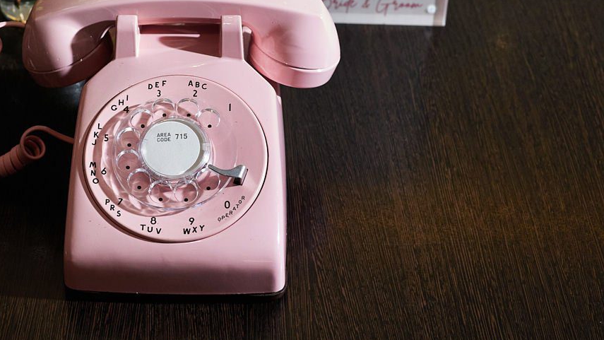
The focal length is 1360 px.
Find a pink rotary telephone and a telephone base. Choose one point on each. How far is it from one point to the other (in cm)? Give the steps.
Pink rotary telephone: pixel (160, 126), depth: about 98.4 cm
Telephone base: pixel (232, 225), depth: about 94.1 cm
Gap across the image: about 8.3 cm
Depth gap = 98.4 - 94.1 = 4.3 cm
Distance = sqrt(gap across the image^2 + depth gap^2) = sqrt(8.3^2 + 4.3^2) = 9.3 cm
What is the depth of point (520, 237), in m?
0.996
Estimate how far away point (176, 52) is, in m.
1.026
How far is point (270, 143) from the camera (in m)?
0.979
